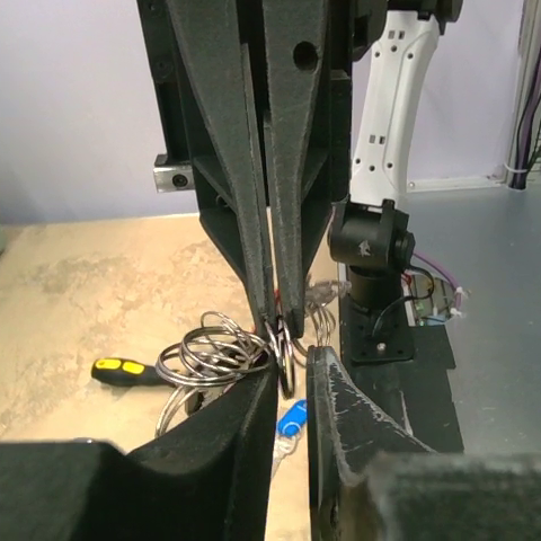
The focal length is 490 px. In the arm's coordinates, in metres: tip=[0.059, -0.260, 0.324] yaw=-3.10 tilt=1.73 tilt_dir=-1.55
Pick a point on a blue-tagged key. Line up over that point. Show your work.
Blue-tagged key: pixel (291, 423)
Going straight down, the gripper lands at: (298, 354)
Gap right in the image ≈ -0.049 m
Gap up in the image ≈ 0.186 m (measured in the arm's xy plane; from this camera angle, the point appears below the landing spot)
Image right, in the arm's axes = (cos(yaw), sin(yaw)) = (cos(-3.10), sin(-3.10)) = (-0.999, -0.042)
Image up, in the arm's axes = (-sin(yaw), cos(yaw)) = (0.042, -0.999)
Move = gap right × image right + gap up × image up = -0.049 × (-0.999, -0.042) + 0.186 × (0.042, -0.999) = (0.057, -0.184) m
Target = tip + move = (0.059, -0.260) + (0.057, -0.184) = (0.116, -0.444) m
Length of the move = √(0.057² + (-0.184)²) = 0.193 m
Lined up to begin with (within 0.02 m)? 0.193 ≥ 0.02, so no
